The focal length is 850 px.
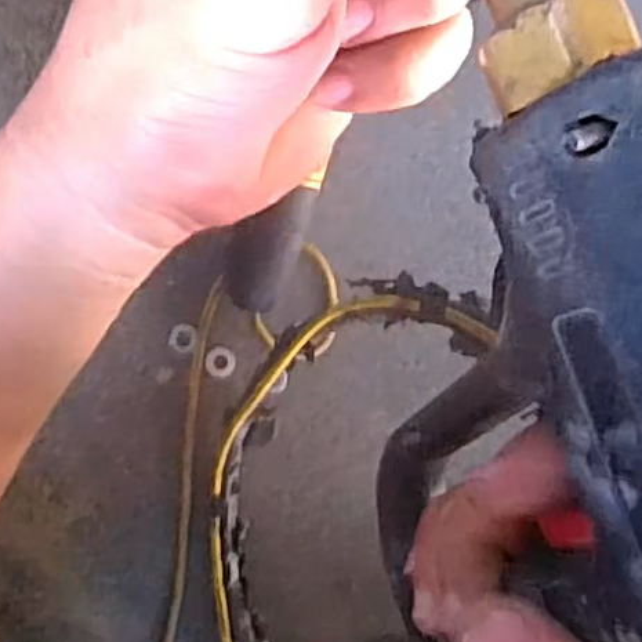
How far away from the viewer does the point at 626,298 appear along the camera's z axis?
0.156m

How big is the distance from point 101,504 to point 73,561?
0.051 metres

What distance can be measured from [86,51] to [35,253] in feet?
0.197

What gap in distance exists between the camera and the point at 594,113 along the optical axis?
0.506ft

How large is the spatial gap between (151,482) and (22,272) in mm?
496

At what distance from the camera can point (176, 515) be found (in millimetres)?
697

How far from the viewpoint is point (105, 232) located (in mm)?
223

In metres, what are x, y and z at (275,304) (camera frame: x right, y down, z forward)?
(-0.036, -0.012, 0.659)

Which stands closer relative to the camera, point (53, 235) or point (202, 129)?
point (202, 129)

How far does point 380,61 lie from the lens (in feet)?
0.696

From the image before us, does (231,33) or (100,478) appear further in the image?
(100,478)

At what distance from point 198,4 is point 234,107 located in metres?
0.023

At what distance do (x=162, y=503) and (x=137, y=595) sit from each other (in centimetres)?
8.1

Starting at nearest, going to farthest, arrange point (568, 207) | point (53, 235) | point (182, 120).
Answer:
point (568, 207) → point (182, 120) → point (53, 235)

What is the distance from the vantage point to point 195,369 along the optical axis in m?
0.693

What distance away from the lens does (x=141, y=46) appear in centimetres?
18.2

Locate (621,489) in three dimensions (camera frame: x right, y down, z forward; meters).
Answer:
(0.057, 0.033, 0.170)

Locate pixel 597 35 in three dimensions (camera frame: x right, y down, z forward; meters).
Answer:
(0.049, -0.051, 0.164)

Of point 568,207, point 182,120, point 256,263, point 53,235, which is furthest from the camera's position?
point 256,263

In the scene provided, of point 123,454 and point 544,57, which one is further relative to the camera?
point 123,454

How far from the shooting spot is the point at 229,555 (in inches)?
27.10

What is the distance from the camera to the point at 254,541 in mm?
709

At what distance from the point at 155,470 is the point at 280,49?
566 millimetres
